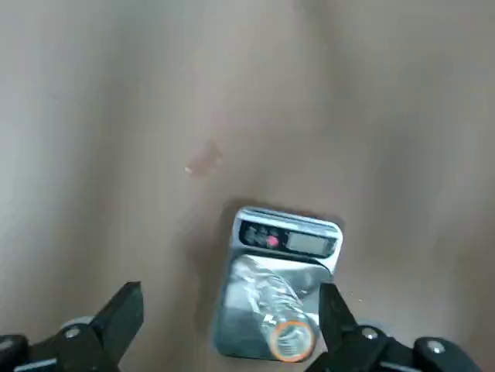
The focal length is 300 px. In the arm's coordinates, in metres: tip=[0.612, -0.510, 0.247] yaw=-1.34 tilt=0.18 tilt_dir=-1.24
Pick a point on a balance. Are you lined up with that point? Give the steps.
Balance: pixel (284, 253)
Going straight down, the gripper lands at: (212, 208)
Gap right in the image ≈ 0.093 m
Gap up in the image ≈ -0.060 m
Image right, in the arm's axes = (cos(yaw), sin(yaw)) = (cos(-1.34), sin(-1.34)) = (0.229, -0.973)
Image up, in the arm's axes = (-sin(yaw), cos(yaw)) = (0.973, 0.229)
Move = gap right · image right + gap up · image up = 0.093 · (0.229, -0.973) + (-0.060) · (0.973, 0.229) = (-0.037, -0.104) m
New position = tip + move = (0.612, -0.510) + (-0.037, -0.104) = (0.575, -0.614) m
Length of the move = √((-0.037)² + (-0.104)²) = 0.110 m
Lined up (within 0.02 m)? 0.110 ≥ 0.02, so no
